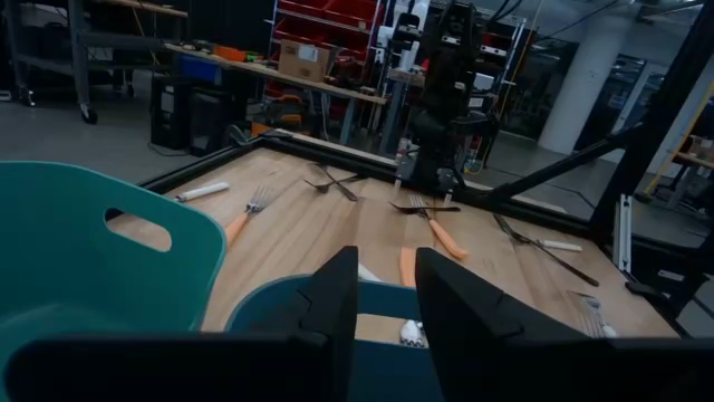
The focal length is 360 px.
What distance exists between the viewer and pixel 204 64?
3.088 m

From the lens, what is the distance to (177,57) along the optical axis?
3.116 metres

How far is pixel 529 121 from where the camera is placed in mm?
5111

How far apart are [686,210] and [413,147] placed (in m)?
5.785

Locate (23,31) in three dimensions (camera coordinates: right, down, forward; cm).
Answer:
(-271.2, -139.6, 290.2)

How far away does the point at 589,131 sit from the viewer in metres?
5.044

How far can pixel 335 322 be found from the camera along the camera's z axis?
0.063m

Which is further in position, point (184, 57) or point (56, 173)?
point (184, 57)

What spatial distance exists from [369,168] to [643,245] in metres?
0.574

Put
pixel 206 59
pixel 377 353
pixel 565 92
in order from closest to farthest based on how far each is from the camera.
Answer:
pixel 377 353
pixel 206 59
pixel 565 92

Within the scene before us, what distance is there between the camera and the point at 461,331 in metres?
0.072

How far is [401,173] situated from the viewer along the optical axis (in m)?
0.763

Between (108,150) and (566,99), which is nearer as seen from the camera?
(108,150)

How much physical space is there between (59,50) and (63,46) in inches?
1.95

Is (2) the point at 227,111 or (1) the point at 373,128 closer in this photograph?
(2) the point at 227,111

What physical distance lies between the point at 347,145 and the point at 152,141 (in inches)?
64.34

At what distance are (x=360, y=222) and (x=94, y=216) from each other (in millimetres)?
358

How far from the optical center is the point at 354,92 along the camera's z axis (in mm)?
2746

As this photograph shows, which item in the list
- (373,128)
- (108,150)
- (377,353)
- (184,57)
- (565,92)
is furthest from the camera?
(565,92)

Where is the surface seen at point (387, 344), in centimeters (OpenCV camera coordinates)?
(1.8, 8.9, 23.0)

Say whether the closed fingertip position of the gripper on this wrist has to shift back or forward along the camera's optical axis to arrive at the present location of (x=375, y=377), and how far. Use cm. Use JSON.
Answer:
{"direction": "forward", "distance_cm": 12.6}

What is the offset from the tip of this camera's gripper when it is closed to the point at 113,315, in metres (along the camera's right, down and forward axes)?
(-0.204, 0.068, 0.172)

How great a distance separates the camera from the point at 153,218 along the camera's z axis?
0.253m

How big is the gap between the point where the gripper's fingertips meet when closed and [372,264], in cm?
35.8

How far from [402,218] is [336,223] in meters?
0.129

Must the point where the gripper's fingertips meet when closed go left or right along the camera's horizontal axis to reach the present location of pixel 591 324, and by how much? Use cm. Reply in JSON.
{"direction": "right", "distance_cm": 28.1}

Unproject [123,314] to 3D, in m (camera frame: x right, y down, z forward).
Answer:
(-0.185, 0.086, 0.280)
